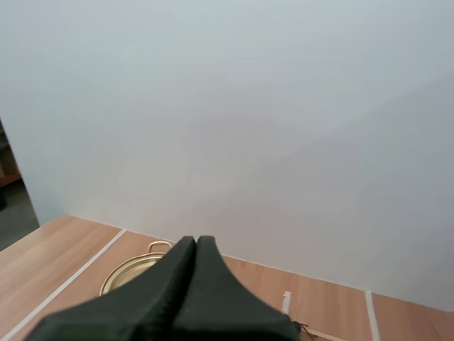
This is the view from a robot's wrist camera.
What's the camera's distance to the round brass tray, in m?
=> 0.504 m
